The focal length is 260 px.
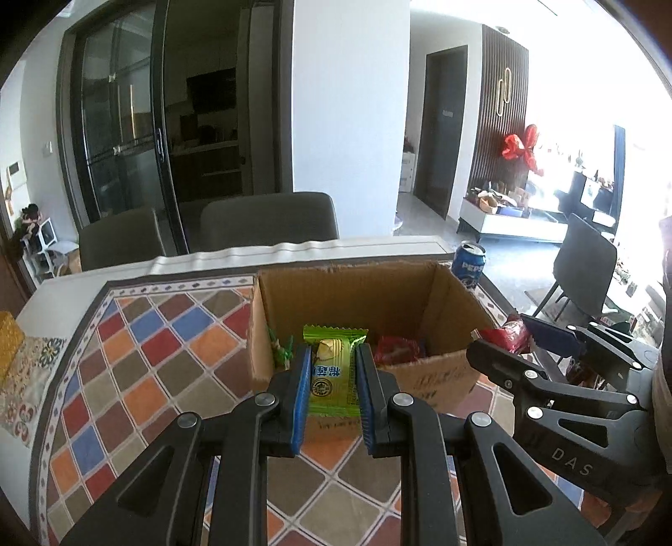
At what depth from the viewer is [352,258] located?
1.939 feet

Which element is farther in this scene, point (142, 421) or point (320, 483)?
point (142, 421)

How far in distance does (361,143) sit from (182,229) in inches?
45.06

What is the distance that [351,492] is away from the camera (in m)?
0.21

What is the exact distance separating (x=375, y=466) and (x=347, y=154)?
129.6cm

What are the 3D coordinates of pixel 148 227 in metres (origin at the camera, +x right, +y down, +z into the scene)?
(-0.562, -0.177, 0.631)

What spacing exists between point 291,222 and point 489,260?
2.02 metres

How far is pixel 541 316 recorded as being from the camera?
4.622 feet

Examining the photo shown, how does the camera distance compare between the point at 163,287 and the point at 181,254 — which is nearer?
the point at 163,287

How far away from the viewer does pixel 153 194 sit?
4.459 feet

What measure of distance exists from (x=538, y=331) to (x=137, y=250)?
90.9 cm

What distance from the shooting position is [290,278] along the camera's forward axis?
28.6 cm

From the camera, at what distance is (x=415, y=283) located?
31.7cm

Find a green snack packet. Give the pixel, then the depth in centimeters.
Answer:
(332,370), 10.7 centimeters

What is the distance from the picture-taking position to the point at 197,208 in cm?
263.6

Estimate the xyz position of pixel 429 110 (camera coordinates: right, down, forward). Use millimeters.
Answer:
(1247, -2250, 2593)

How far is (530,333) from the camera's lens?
135mm

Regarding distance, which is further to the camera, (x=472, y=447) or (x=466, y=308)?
(x=466, y=308)
